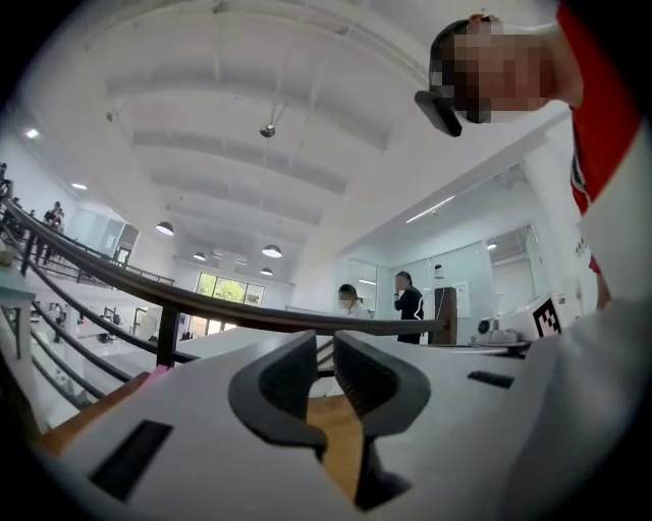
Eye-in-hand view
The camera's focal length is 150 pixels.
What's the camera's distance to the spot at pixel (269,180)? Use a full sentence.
The spot at pixel (269,180) sits 3.23 m from the camera.

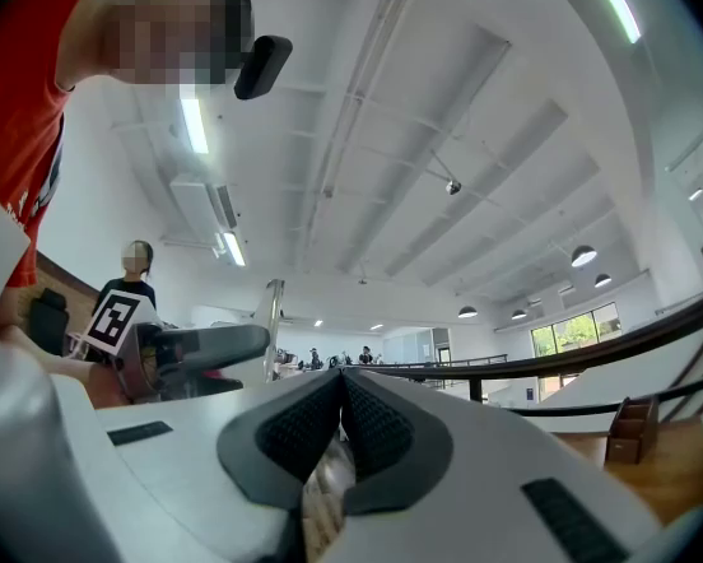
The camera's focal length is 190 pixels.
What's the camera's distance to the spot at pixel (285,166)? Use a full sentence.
The spot at pixel (285,166) sits 2.31 m from the camera.

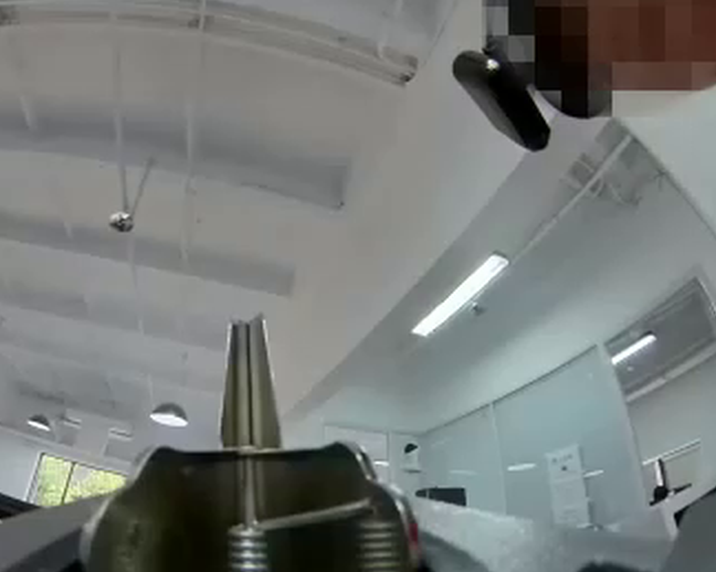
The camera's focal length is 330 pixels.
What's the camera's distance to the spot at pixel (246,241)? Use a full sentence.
The spot at pixel (246,241) sits 3.38 m from the camera.

